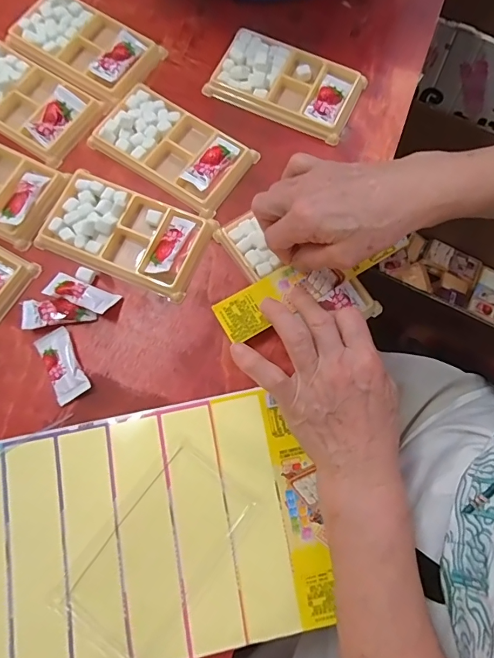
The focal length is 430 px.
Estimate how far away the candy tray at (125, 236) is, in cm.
36.8
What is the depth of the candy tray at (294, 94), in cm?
40.9
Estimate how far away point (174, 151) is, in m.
0.38
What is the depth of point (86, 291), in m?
0.35
